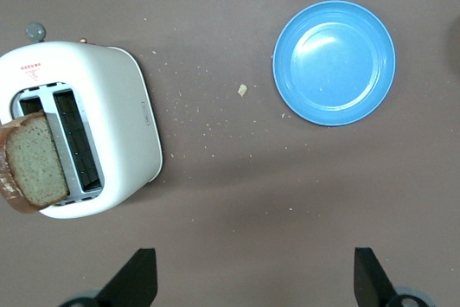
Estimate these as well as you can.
<question>Would moving the gripper 10 inches in its pointing direction leave it still before the brown crust at pixel (9,188)?</question>
<answer>no</answer>
<question>Would moving the gripper 3.4 inches in its pointing direction leave it still before the slice at pixel (31,178)?</question>
<answer>yes</answer>
<question>Would moving the gripper 6 inches in its pointing direction leave it still before the blue plate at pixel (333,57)?</question>
<answer>yes</answer>
<question>Would moving the gripper 20 inches in its pointing direction leave it still before the toaster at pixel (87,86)?</question>
<answer>no</answer>
<question>Quick one: lateral offset from the jaws to the brown crust at pixel (9,188)?</question>
<answer>left by 11 inches</answer>
